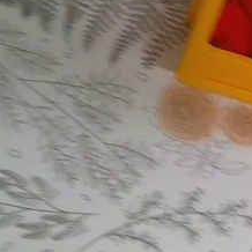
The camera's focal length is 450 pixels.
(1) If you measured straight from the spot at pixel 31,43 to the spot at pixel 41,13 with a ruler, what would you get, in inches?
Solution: About 0.8 inches.
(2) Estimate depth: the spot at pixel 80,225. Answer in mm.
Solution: About 272 millimetres.
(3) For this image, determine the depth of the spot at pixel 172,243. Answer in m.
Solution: About 0.276 metres.
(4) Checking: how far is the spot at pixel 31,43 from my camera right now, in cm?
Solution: About 29.3 centimetres.
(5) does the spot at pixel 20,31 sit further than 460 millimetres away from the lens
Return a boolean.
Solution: False
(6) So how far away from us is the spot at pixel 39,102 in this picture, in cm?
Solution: About 28.6 centimetres.
